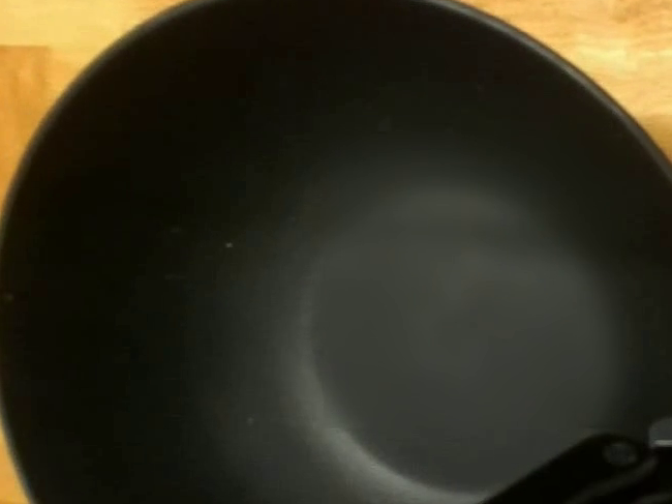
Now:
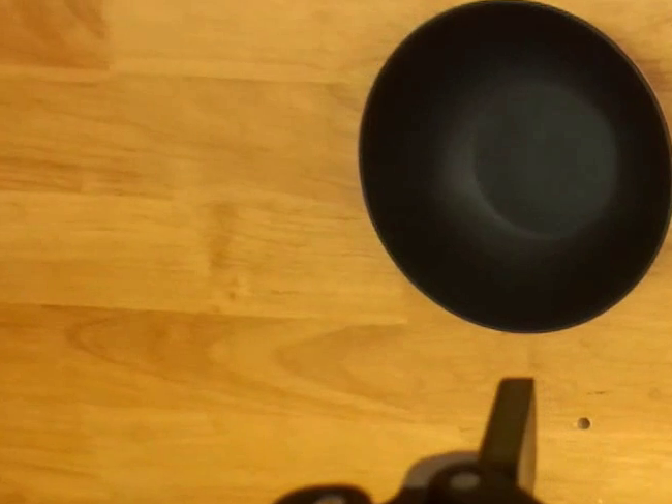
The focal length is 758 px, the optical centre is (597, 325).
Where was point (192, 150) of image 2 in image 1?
hidden
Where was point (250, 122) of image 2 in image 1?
hidden
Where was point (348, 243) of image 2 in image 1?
hidden
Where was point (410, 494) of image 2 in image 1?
on the gripper
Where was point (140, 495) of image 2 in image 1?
out of view
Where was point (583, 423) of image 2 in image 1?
out of view
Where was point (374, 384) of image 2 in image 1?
out of view
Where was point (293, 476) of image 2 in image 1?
out of view
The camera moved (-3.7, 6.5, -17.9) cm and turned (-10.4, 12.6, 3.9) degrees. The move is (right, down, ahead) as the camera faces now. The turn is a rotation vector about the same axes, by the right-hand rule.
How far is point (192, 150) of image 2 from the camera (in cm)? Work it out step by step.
In image 1: hidden, so can't triangulate
Depth ≈ 47.8 cm
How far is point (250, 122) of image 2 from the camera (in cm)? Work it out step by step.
In image 1: hidden, so can't triangulate
Depth ≈ 47.1 cm
